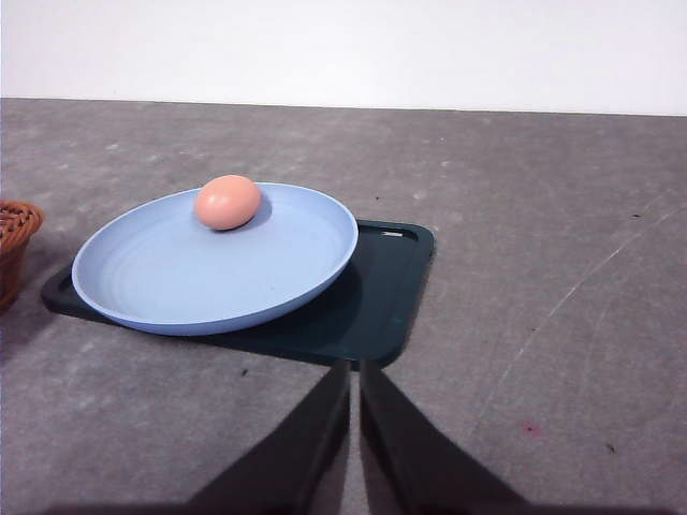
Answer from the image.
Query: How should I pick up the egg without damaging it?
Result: Grip it gently around its sides and lift slowly, since it could crack or roll.
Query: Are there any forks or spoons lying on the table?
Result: No, there isn't any cutlery on the table.
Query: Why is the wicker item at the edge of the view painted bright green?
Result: It's actually brown, not green.
Query: From the camera, how far is the egg seen at (229, 203) (centimeters)? Use a full sentence.
Result: The egg seen at (229, 203) appears at a camera distance of 39.2 centimetres.
Query: Determine whether the surface at (653, 200) is located at a distance greater than 20 centimetres from the camera. (Y/N)
Result: Y.
